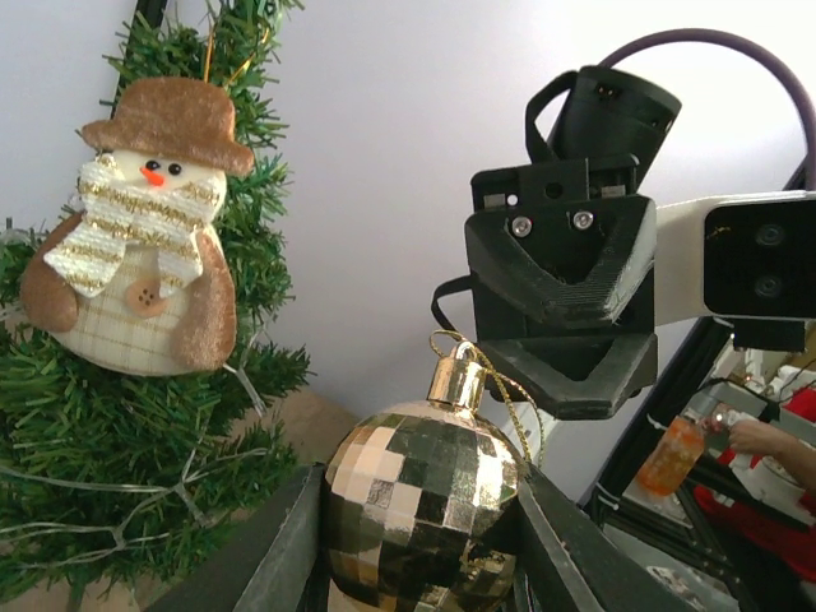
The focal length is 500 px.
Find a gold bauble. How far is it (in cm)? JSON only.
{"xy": [421, 496], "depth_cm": 7.5}
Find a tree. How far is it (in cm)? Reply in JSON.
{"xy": [89, 430], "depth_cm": 25.0}
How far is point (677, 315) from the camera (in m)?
0.200
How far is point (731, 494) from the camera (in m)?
1.232
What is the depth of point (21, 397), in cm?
22.3
